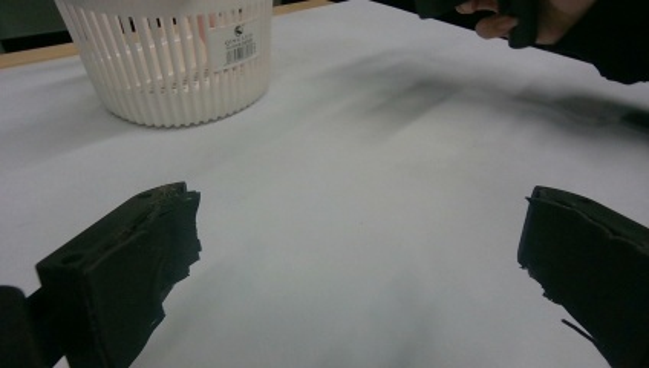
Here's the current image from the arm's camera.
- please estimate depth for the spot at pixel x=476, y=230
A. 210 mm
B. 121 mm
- A
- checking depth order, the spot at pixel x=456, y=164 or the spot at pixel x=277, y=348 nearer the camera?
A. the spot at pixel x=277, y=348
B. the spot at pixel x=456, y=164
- A
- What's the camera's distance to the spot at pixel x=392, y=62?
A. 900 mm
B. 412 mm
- B
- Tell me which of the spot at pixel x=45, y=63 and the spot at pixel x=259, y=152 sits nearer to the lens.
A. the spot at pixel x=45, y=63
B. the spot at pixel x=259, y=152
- B
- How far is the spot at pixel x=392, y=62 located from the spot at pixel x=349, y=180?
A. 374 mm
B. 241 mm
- B
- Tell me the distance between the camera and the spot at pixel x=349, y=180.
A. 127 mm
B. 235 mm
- B
